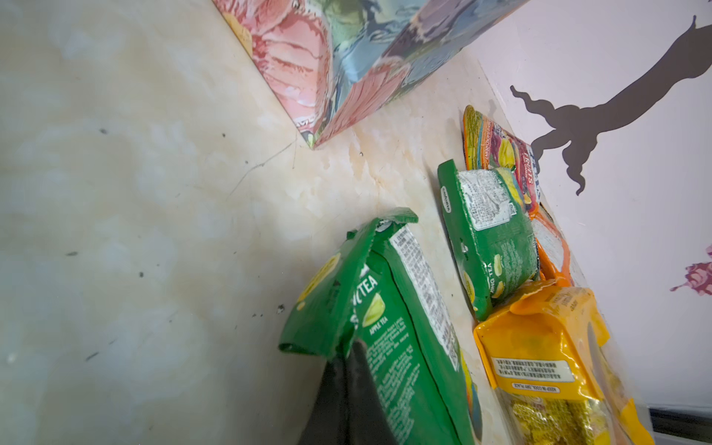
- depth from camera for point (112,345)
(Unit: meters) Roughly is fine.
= 0.09
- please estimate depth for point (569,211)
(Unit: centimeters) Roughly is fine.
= 54
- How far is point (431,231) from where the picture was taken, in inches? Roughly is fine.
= 9
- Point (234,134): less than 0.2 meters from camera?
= Yep
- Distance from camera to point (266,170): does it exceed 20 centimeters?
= Nope
